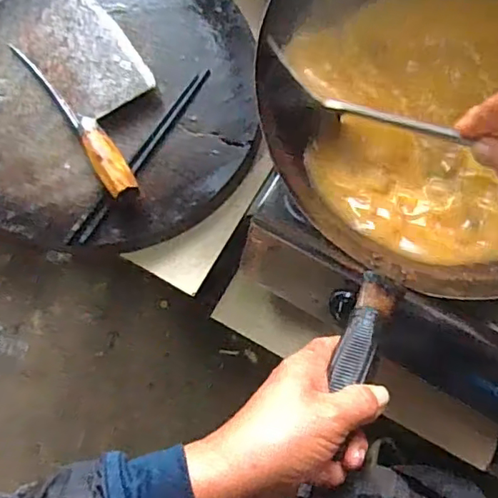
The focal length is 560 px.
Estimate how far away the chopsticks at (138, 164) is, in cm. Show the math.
Edge pixels: (204, 71), (72, 246)
True size ≈ 23.6 cm
Apparent size = √((204 − 72)² + (246 − 71)²) = 219 px
Distance from the camera = focal length × true size ÷ apparent size = 560 × 23.6 ÷ 219 = 60.3 cm
